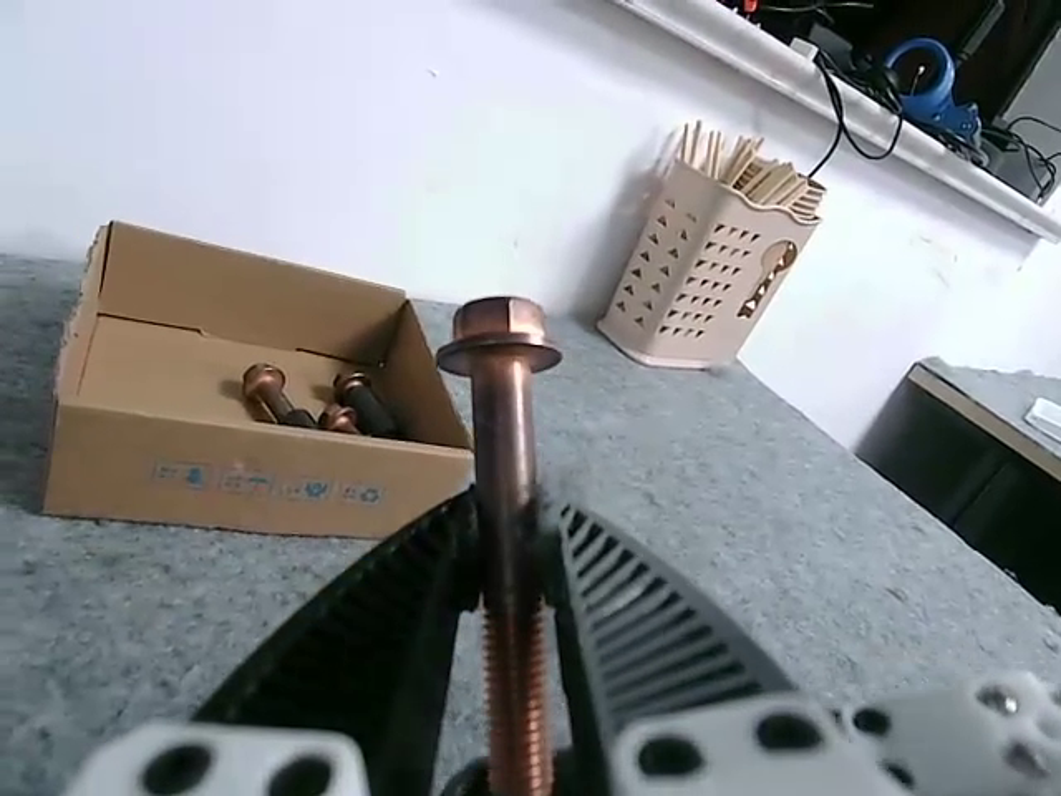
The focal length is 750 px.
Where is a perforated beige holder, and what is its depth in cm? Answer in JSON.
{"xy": [713, 257], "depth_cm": 60.5}
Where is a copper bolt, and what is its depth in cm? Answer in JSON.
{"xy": [499, 347], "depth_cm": 11.9}
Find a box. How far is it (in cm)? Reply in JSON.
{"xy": [156, 435], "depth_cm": 26.0}
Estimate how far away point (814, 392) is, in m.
0.989
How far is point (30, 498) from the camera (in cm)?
26.9
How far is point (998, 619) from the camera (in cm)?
50.4
